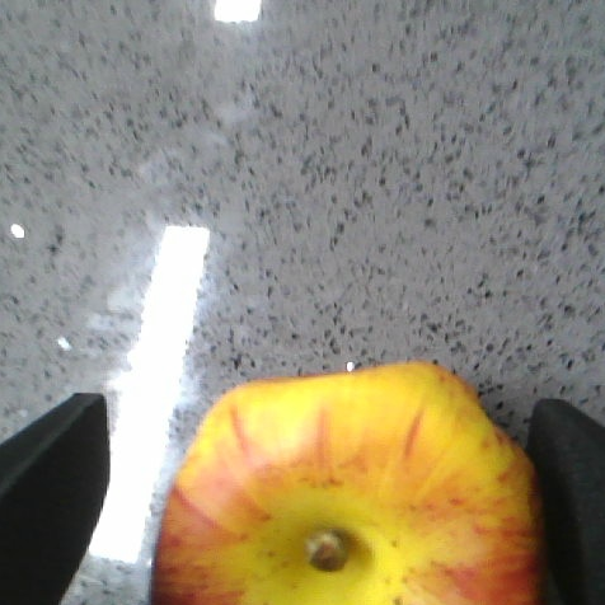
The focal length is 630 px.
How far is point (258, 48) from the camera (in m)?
0.199
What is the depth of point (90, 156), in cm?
20.0
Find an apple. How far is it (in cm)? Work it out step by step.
Position in the image: (367, 489)
Edge pixels: (173, 486), (537, 486)
Span in the image = 537 - 173 = 364 px
Actual span ≈ 5.7 cm
Depth = focal length × actual span / span in the image = 630 × 5.7 / 364 = 9.9 cm
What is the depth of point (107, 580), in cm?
16.0
